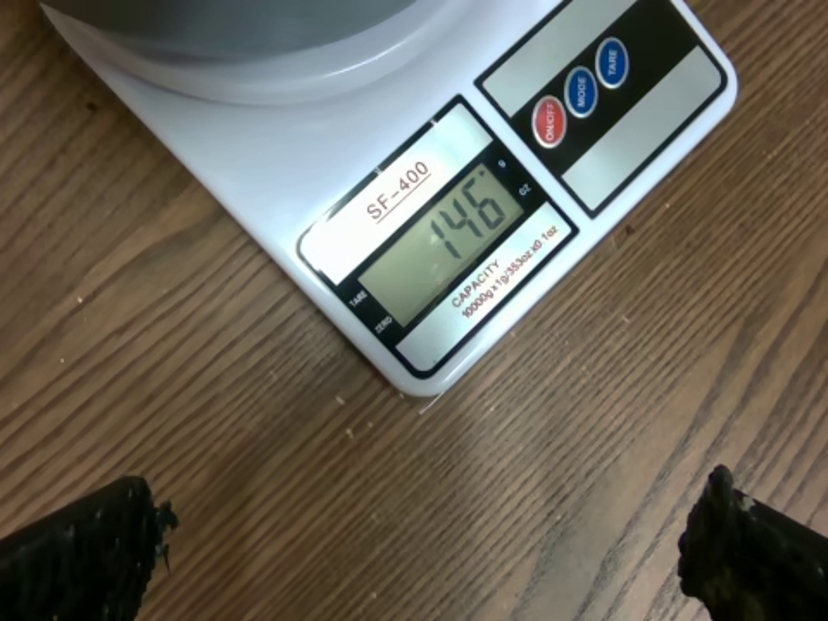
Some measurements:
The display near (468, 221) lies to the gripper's right.
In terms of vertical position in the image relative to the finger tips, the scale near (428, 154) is further up.
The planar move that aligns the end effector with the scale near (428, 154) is 0cm to the left and 4cm up.
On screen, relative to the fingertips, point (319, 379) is higher.
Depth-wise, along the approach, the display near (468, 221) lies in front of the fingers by 9cm.
